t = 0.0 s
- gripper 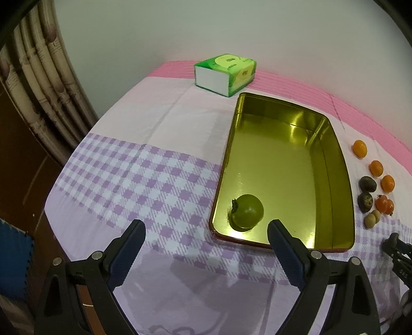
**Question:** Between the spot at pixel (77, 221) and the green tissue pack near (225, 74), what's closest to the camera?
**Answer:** The spot at pixel (77, 221).

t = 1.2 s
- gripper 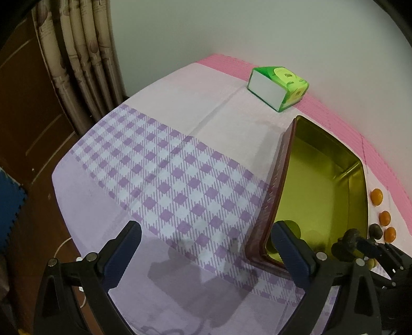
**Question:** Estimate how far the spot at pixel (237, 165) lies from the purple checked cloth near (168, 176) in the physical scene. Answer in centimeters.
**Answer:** 9.3 cm.

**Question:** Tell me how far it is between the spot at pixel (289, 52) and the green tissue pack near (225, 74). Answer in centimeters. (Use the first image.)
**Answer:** 26.2 cm.

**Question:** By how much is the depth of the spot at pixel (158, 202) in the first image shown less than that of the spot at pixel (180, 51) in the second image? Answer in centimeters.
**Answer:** 33.4 cm.

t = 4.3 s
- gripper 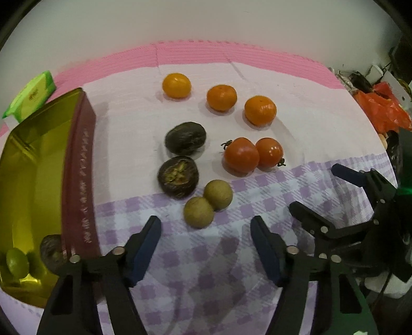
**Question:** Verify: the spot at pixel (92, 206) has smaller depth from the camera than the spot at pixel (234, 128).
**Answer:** Yes.

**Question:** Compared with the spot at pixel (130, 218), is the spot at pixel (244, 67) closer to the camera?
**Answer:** No.

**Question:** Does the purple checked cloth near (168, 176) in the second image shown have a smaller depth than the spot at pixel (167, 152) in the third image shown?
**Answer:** No.

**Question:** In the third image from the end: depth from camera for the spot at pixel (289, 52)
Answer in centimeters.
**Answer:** 34.2 cm.

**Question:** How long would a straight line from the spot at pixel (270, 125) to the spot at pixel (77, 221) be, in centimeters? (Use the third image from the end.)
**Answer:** 36.6 cm.

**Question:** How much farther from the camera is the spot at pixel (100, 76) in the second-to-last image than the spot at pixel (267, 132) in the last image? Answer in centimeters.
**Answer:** 49.6 cm.

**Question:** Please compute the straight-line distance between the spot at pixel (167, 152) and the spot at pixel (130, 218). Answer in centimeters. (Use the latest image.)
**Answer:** 7.5 cm.

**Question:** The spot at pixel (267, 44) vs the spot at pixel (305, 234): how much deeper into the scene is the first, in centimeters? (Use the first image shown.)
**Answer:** 18.2 cm.

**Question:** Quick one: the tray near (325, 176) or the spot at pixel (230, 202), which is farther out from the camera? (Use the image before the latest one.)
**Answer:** The tray near (325, 176).

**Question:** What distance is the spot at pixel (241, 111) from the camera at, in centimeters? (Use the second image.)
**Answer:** 28.9 cm.

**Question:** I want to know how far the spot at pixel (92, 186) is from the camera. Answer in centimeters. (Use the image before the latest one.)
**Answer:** 18.5 cm.

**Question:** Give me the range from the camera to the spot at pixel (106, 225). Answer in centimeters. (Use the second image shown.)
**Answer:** 16.1 cm.

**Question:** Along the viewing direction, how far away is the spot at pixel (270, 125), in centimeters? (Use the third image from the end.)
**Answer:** 27.3 cm.

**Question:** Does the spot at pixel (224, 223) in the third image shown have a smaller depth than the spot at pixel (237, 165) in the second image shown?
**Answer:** Yes.

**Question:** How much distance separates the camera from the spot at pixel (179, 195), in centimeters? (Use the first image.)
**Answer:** 20.3 cm.

